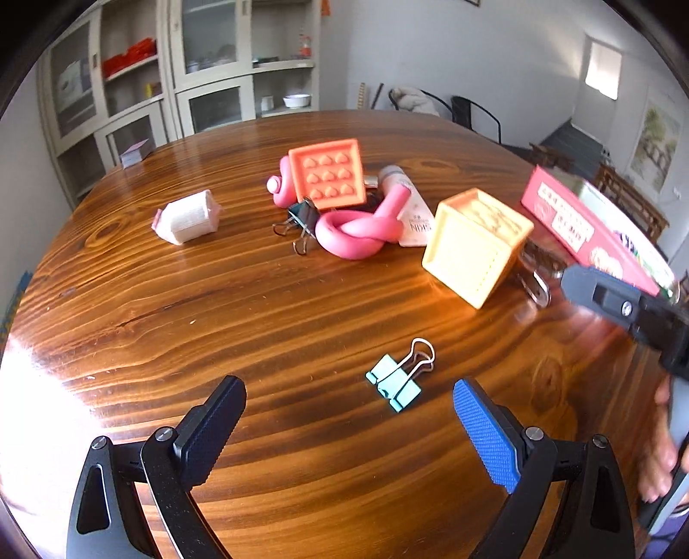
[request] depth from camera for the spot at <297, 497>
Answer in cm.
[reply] 9.3 centimeters
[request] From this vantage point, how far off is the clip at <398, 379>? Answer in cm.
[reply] 12.4 centimeters
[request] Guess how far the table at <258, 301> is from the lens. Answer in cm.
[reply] 16.2 centimeters
